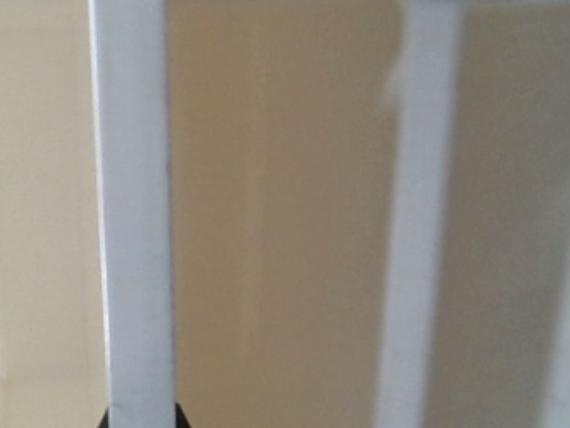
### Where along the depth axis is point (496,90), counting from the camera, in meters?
0.172 m

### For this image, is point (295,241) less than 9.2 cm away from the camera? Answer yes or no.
No

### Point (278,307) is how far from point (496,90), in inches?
3.5 in

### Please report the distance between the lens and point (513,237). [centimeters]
19.0 cm

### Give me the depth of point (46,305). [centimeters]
43.3 cm

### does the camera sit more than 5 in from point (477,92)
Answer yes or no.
Yes

